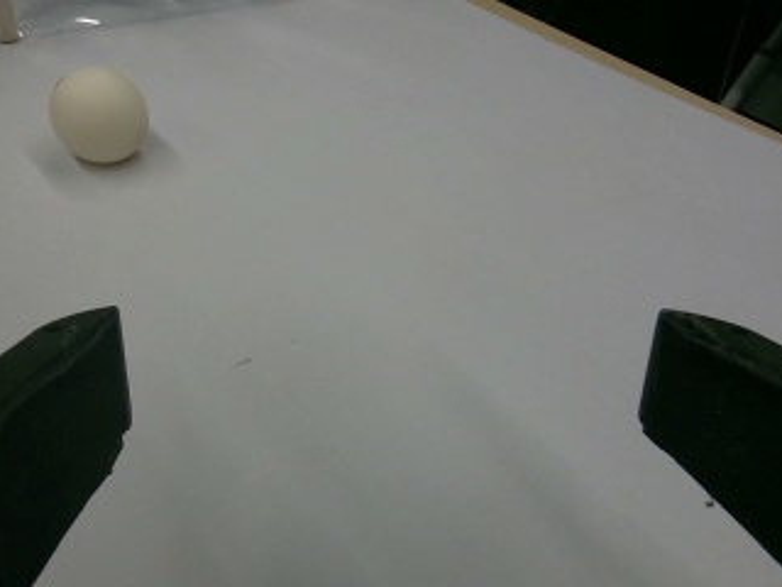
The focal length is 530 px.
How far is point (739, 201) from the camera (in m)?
0.293
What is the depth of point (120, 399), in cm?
8.4
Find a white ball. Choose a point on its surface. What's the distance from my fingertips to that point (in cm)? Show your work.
Where the fingertips would meet: at (380, 323), depth ~ 11.2 cm
White ball: at (96, 103), depth ~ 21.5 cm
Forward = object depth - fingertip depth = 21.5 - 11.2 = 10.3 cm
Right of the fingertips ~ -10.7 cm
Down from the fingertips ~ -8.3 cm
Total distance = sqrt(forward**2 + right**2 + down**2) = sqrt(10.3**2 + (-10.7)**2 + (-8.3)**2) = 17.0 cm
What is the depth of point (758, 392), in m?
0.069
